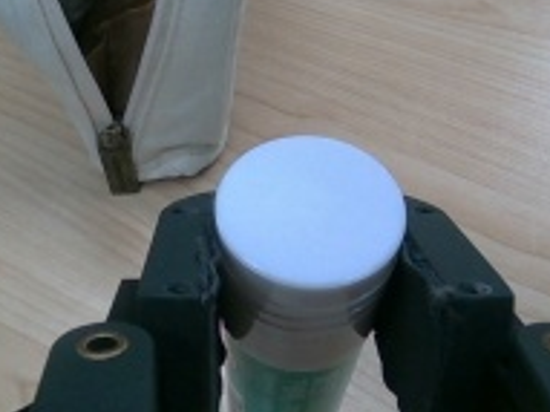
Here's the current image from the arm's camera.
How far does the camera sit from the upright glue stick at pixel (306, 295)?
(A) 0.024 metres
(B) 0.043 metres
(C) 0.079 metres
(C)
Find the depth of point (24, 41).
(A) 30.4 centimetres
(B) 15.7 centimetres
(B)
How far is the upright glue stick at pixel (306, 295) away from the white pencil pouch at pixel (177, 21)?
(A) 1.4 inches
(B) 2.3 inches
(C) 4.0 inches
(C)
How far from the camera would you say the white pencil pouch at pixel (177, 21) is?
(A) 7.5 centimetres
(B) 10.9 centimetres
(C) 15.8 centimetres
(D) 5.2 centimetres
(C)
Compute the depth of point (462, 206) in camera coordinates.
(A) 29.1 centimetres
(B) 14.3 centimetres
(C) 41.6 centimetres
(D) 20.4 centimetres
(D)
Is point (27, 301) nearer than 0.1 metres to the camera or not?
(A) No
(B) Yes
(A)
